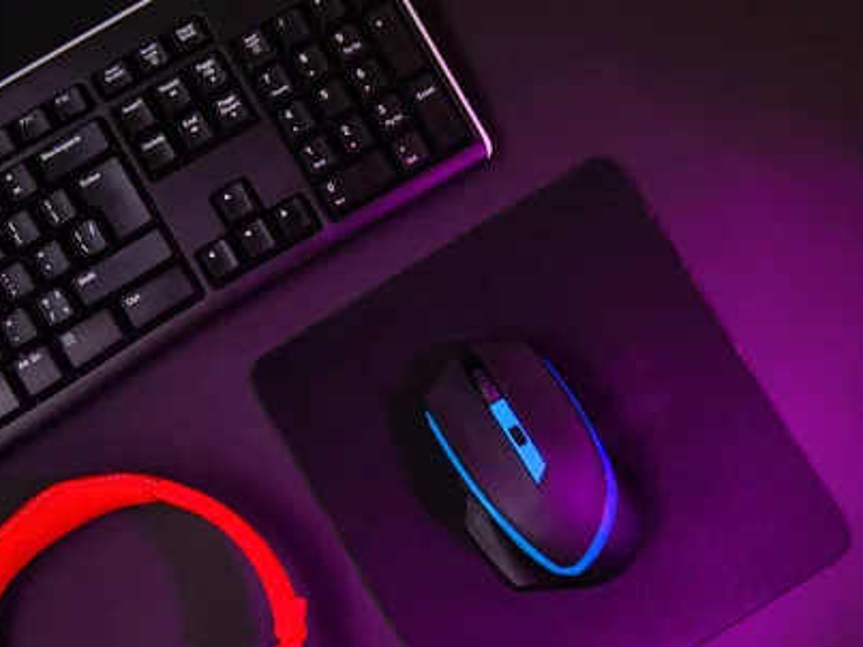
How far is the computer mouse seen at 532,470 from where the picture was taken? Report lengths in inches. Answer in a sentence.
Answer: The camera sees the computer mouse seen at 532,470 at a depth of 29.8 in.
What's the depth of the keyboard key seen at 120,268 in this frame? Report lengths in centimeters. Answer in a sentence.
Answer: In camera coordinates, the keyboard key seen at 120,268 has a depth of 80.2 cm.
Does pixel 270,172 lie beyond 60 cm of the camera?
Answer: Yes
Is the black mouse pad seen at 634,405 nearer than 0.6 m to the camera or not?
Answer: No
